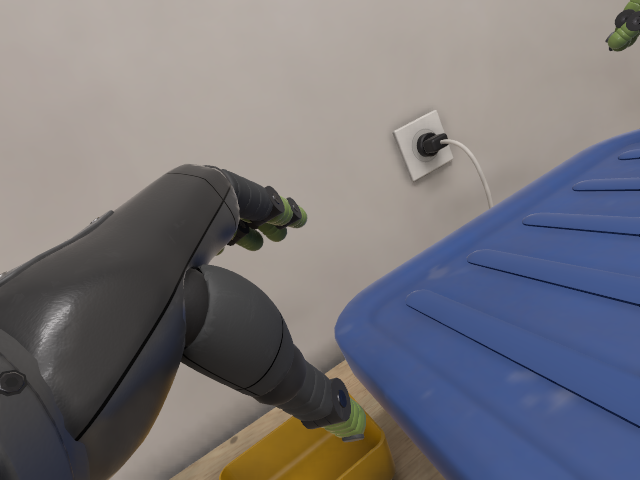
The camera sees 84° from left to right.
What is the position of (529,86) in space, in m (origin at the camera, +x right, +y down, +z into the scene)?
(0.364, -0.267, 0.617)

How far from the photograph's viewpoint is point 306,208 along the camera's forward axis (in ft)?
1.68

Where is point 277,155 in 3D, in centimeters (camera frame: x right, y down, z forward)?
(-5.9, -11.6, 48.8)

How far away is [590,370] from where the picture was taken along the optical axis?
13.1cm

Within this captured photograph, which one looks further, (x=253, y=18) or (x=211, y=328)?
(x=253, y=18)

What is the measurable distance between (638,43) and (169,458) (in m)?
1.09

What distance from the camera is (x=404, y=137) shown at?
0.54 metres

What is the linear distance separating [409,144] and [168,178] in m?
0.48

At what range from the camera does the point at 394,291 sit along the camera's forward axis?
0.25 meters

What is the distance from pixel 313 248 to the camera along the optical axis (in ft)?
1.71

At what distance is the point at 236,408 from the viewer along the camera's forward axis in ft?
1.68

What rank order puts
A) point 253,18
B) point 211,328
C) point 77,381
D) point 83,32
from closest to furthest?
1. point 77,381
2. point 211,328
3. point 83,32
4. point 253,18

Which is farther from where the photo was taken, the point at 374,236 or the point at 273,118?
the point at 374,236

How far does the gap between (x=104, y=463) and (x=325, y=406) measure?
0.270 ft

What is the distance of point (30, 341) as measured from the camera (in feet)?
0.20

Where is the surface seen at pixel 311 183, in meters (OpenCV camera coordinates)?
(-0.012, -0.081, 0.509)

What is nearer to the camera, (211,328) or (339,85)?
(211,328)

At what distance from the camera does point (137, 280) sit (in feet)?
0.26

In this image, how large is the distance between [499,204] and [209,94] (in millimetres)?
364

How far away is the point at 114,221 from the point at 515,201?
0.961ft

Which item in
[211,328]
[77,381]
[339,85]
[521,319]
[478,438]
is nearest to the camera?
[77,381]

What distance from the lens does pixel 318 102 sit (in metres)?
0.50

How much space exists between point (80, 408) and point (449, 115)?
2.008 ft
